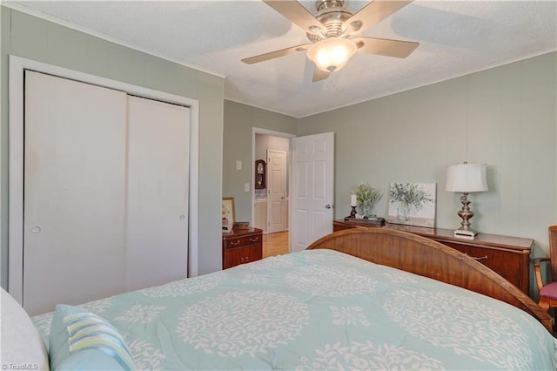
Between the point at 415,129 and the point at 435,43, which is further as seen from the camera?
the point at 415,129

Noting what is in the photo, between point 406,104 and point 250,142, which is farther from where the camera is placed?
point 250,142

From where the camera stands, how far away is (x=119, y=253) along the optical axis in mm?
2305

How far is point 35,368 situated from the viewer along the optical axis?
59 centimetres

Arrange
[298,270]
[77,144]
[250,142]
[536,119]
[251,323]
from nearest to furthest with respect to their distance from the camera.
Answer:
[251,323], [298,270], [77,144], [536,119], [250,142]

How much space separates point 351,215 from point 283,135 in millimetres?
1742

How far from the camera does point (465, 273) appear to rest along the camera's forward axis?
1516 millimetres

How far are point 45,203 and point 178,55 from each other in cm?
159

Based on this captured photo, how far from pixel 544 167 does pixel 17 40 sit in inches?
164

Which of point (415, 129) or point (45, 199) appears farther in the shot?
point (415, 129)

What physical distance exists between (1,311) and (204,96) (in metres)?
2.48

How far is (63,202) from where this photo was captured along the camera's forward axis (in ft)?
6.63

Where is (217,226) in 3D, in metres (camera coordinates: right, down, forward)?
(-0.65, 0.44, 2.94)

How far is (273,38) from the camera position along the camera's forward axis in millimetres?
2162

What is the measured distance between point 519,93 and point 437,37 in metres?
1.12

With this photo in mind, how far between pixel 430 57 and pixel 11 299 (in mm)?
3089

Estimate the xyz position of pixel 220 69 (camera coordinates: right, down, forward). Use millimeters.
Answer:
(-582, -1168, 2783)

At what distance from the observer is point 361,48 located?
1.77 meters

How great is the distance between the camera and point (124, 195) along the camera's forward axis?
2332mm

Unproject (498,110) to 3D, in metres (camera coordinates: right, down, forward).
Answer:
(2.12, -0.73, 2.67)

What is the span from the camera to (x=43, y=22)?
76.2 inches

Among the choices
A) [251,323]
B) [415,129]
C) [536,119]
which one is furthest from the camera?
[415,129]

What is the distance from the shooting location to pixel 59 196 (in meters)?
2.01
